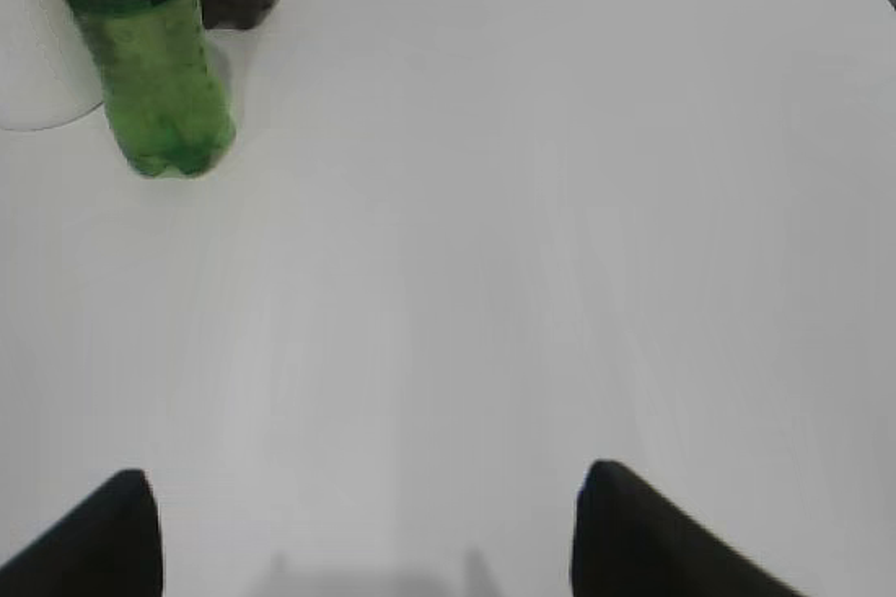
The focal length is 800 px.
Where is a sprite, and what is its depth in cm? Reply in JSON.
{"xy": [160, 88], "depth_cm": 35.9}
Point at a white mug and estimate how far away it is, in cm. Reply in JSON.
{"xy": [8, 61], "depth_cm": 39.7}
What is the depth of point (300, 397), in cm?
32.2
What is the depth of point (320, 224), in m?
0.375
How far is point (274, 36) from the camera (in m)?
0.466
